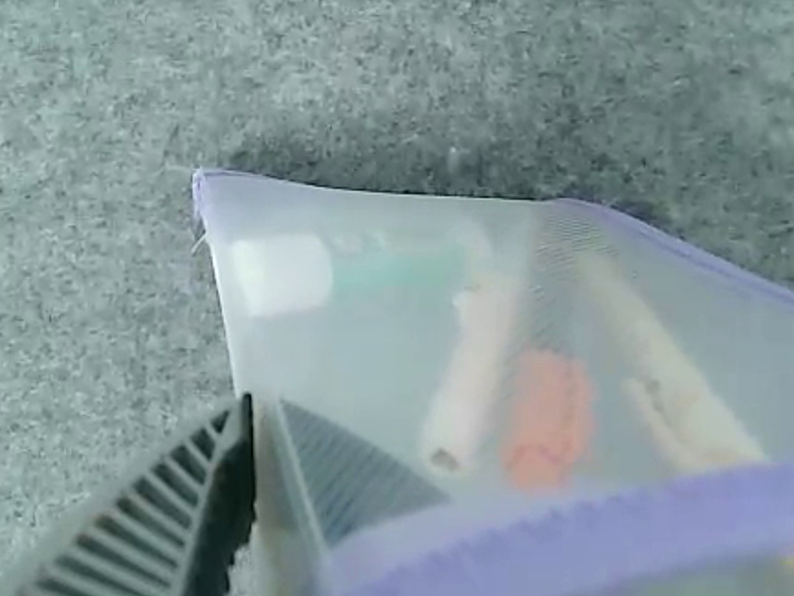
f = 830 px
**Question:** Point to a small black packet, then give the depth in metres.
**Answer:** I don't see the small black packet anywhere in the frame.

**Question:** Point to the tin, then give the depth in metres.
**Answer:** I don't see the tin anywhere in the frame.

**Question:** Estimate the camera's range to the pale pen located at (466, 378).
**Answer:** The z-distance from the camera to the pale pen located at (466, 378) is 0.248 m.

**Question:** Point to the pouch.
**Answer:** (382, 342)

